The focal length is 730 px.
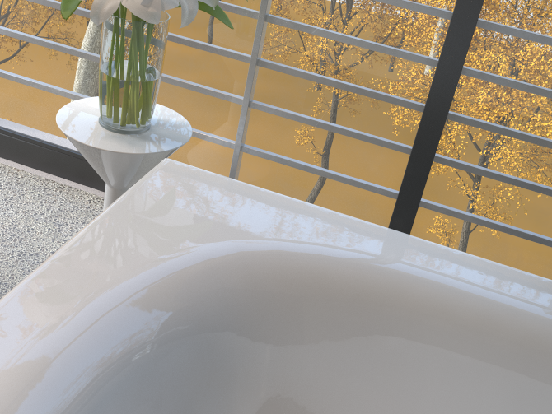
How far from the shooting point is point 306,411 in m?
1.27

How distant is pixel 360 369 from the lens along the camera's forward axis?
4.19 ft

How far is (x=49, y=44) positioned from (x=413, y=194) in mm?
4908

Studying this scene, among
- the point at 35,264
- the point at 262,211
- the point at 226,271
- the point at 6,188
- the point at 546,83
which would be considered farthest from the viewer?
the point at 546,83

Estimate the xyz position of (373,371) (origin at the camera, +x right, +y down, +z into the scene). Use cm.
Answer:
(17, 28, 128)

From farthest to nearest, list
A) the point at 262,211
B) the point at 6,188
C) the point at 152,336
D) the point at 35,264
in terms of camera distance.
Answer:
the point at 6,188, the point at 35,264, the point at 262,211, the point at 152,336

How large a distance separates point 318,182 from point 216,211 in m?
60.6

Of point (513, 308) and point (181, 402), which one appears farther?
point (513, 308)

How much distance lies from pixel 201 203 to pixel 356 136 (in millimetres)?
3832

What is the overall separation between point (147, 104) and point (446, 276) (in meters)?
0.74

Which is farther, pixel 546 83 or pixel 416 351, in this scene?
pixel 546 83

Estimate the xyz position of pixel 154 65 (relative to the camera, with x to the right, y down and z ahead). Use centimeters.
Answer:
(-26, -30, 154)

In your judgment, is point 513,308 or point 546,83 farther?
point 546,83

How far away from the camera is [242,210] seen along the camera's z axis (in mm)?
1364

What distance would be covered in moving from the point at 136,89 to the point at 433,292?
2.46 feet

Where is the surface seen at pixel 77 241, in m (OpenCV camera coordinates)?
(-0.32, 0.06, 1.18)

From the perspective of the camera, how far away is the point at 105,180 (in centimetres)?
168

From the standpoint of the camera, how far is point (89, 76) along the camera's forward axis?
14.7 metres

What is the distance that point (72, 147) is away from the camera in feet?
19.8

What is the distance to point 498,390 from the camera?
1.25 m

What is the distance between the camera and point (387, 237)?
4.52ft

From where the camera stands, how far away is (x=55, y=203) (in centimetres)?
220

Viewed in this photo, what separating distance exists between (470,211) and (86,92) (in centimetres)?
2491
